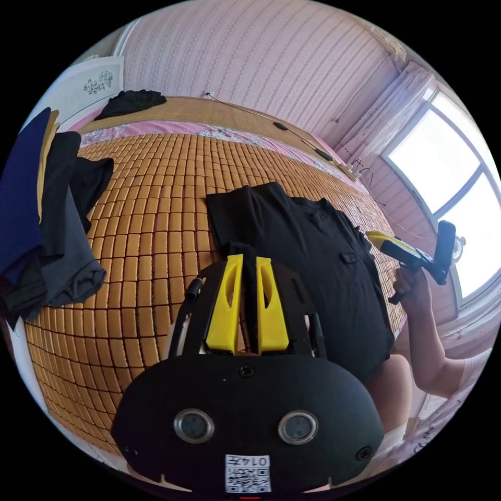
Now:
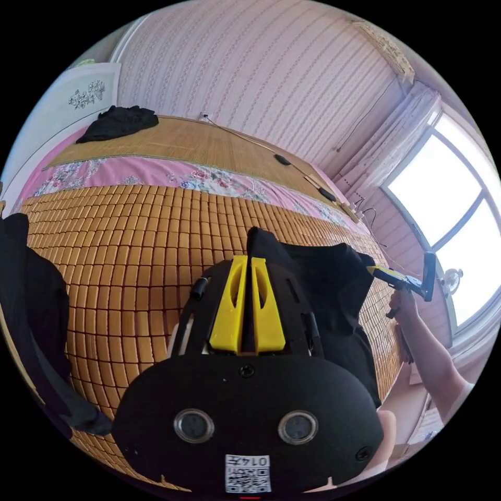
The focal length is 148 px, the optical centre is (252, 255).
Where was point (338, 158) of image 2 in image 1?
[338, 129]
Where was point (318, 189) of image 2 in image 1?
[314, 150]
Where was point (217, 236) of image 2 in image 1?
[222, 158]
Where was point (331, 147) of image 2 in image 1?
[329, 119]
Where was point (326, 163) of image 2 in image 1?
[326, 133]
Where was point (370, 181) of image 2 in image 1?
[370, 149]
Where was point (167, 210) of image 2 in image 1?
[185, 144]
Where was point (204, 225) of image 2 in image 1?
[213, 152]
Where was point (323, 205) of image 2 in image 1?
[318, 160]
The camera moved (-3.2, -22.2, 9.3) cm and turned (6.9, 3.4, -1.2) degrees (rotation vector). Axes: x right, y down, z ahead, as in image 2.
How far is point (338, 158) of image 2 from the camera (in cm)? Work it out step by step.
Match in image 1: (338, 129)
Lens distortion: too large to triangulate
Depth ≈ 149.6 cm
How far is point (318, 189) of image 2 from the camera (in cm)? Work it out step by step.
Match in image 1: (314, 150)
Lens distortion: too large to triangulate
Depth ≈ 96.9 cm
